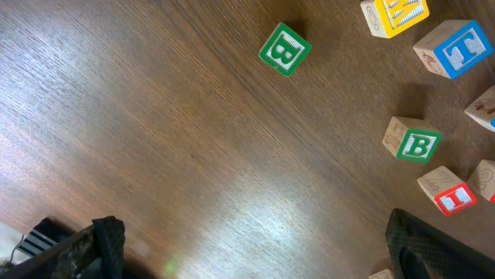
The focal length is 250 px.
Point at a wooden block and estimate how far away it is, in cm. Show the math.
Position in the image: (447, 191)
Edge pixels: (432, 200), (461, 181)
Size in pixels = √((461 − 432)² + (200 − 181)²) = 35 px
Physical size ≈ 3.1 cm
Depth = focal length × physical size / size in pixels = 250 × 3.1 / 35 = 22.1 cm
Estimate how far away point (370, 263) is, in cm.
32.8
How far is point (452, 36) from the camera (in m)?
0.18
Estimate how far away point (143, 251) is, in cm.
35.1
